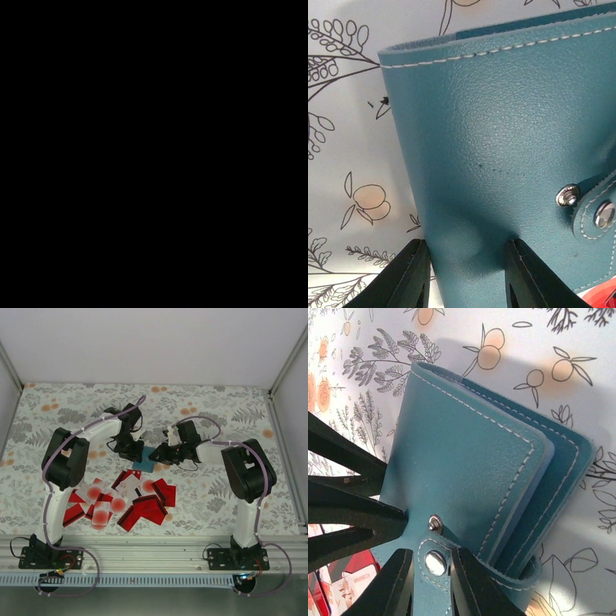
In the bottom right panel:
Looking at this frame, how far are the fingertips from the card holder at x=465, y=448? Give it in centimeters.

4.0

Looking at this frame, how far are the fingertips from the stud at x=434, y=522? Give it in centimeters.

1.8

